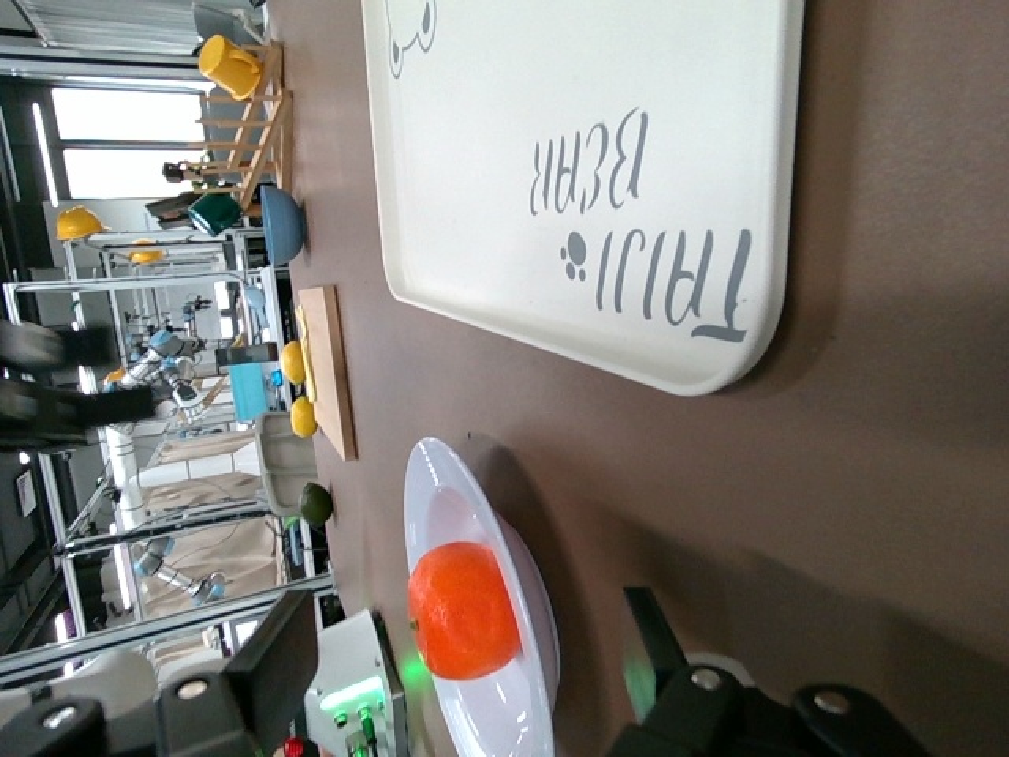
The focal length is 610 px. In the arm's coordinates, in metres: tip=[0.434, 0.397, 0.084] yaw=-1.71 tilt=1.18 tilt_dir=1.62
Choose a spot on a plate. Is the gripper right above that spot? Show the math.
Plate: at (431, 481)
Spot straight below the gripper: (711, 535)
Gap right in the image ≈ -0.211 m
Gap up in the image ≈ -0.067 m (as if seen from straight overhead; perspective puts the point's pixel above the landing spot)
Image right, in the arm's axes = (cos(yaw), sin(yaw)) = (cos(-1.71), sin(-1.71)) = (-0.139, -0.990)
Image up, in the arm's axes = (-sin(yaw), cos(yaw)) = (0.990, -0.139)
Move = gap right * image right + gap up * image up = -0.211 * (-0.139, -0.990) + (-0.067) * (0.990, -0.139) = (-0.037, 0.218) m
Goal = tip + move = (0.434, 0.397) + (-0.037, 0.218) = (0.397, 0.615) m
Distance to move = sqrt((-0.037)^2 + 0.218^2) = 0.221 m
Lined up (within 0.02 m)? 0.221 >= 0.02, so no
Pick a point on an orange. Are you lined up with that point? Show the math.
Orange: at (462, 611)
Spot straight below the gripper: (711, 535)
Gap right in the image ≈ -0.125 m
Gap up in the image ≈ -0.101 m
Image right, in the arm's axes = (cos(yaw), sin(yaw)) = (cos(-1.71), sin(-1.71)) = (-0.139, -0.990)
Image up, in the arm's axes = (-sin(yaw), cos(yaw)) = (0.990, -0.139)
Move = gap right * image right + gap up * image up = -0.125 * (-0.139, -0.990) + (-0.101) * (0.990, -0.139) = (-0.083, 0.138) m
Goal = tip + move = (0.434, 0.397) + (-0.083, 0.138) = (0.351, 0.535) m
Distance to move = sqrt((-0.083)^2 + 0.138^2) = 0.161 m
Lined up (within 0.02 m)? 0.161 >= 0.02, so no
